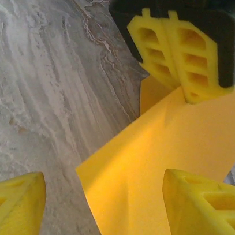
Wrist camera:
the paper near <193, 142> lateral side relative to the gripper: Right.
the paper near <193, 142> forward separation from the fingertips along the gripper's axis: 3.5 cm.
